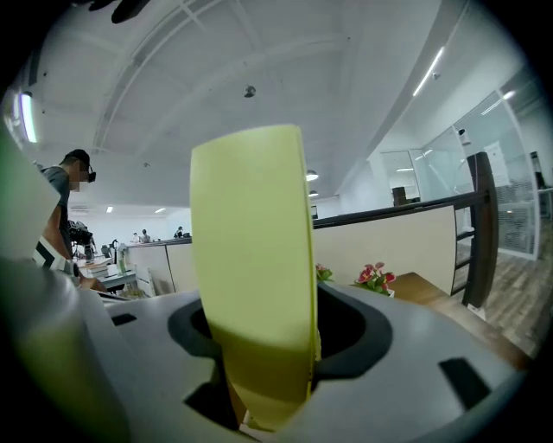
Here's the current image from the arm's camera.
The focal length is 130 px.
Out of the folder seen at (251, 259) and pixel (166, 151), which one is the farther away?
pixel (166, 151)
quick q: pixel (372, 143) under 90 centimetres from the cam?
no
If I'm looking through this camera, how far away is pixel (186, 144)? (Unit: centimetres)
roughly 292.2 centimetres
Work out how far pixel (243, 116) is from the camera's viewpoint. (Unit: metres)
roughly 2.547 metres
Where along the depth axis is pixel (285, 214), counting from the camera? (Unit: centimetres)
roughly 5.8 centimetres
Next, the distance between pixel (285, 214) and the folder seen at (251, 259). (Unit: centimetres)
roughly 2.6 centimetres
